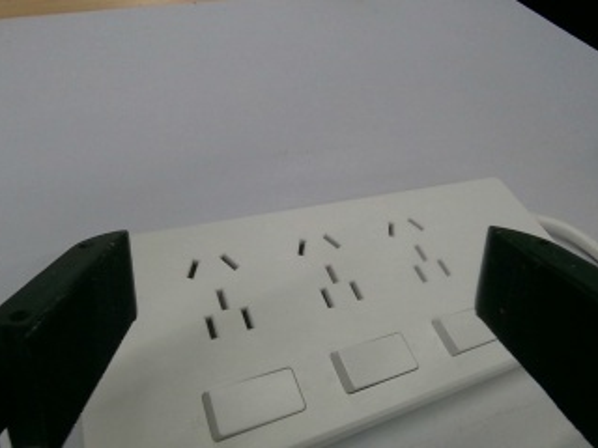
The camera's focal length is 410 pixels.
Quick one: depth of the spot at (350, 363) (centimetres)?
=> 13.6cm
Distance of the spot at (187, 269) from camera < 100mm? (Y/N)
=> N
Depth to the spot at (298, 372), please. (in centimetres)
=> 13.1cm
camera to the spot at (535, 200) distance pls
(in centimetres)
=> 26.3cm
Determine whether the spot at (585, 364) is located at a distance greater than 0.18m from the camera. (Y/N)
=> N
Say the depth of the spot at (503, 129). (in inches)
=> 12.1in
